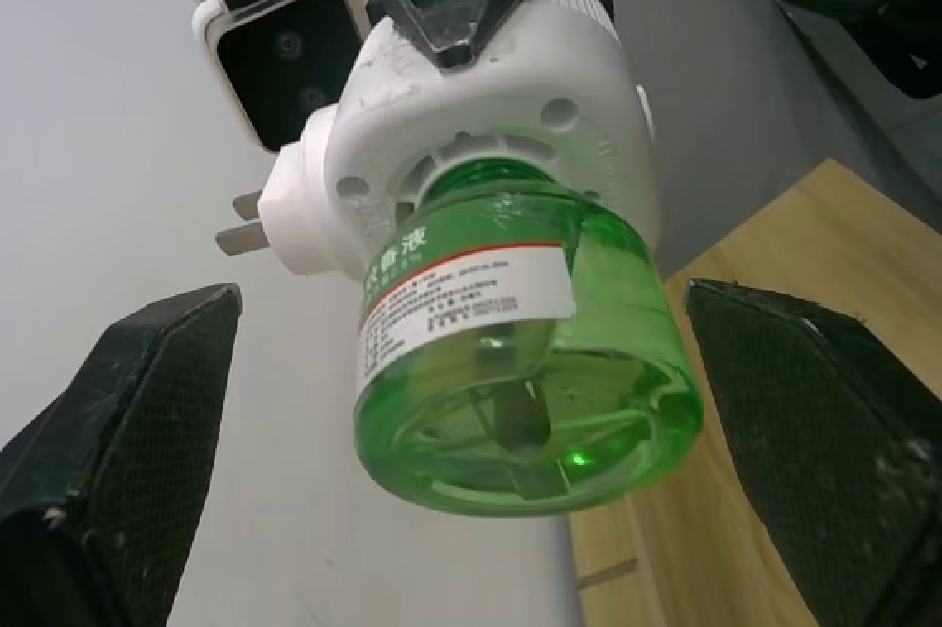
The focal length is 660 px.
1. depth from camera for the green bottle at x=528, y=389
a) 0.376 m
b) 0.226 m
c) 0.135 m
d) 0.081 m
d)
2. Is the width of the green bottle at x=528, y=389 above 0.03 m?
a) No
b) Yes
b)
